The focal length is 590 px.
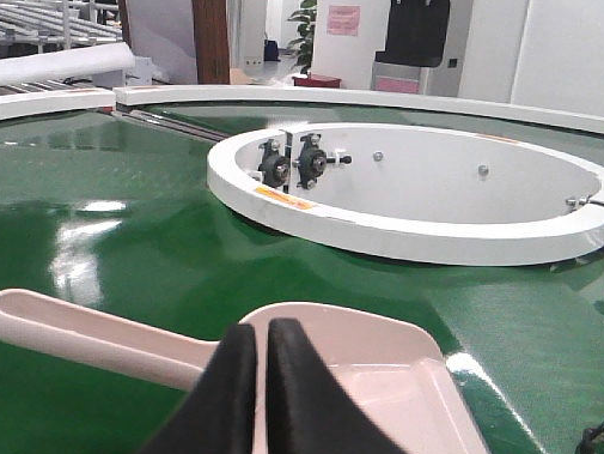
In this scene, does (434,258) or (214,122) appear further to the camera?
(214,122)

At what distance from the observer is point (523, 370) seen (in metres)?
0.462

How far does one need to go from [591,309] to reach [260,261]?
12.30 inches

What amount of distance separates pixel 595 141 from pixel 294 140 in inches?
29.67

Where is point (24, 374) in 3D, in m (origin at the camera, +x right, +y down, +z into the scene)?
(-0.190, 0.101, 0.397)

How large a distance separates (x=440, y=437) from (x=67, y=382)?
0.801ft

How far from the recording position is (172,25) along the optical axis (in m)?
2.020

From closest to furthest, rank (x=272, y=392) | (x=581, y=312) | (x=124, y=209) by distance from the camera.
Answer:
(x=272, y=392)
(x=581, y=312)
(x=124, y=209)

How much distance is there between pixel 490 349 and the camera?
1.596ft

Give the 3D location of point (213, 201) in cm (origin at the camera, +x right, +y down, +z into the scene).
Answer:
(-11.5, -3.3, 76.3)

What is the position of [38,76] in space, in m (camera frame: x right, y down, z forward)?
(-0.749, -0.430, 1.637)

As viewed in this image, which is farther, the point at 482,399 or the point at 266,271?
the point at 266,271

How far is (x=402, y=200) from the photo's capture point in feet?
3.896

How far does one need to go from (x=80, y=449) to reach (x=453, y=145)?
3.143ft

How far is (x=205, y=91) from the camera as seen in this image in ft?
5.037

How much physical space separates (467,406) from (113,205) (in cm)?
48.9

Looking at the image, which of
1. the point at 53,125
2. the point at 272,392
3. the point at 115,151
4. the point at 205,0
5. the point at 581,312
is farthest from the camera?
the point at 205,0

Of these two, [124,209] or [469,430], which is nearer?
[469,430]

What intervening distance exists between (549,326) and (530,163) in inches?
23.16

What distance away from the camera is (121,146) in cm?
101.8

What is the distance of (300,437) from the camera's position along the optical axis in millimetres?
76

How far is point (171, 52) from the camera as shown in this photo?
207.1 centimetres

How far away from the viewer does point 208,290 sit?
21.13 inches
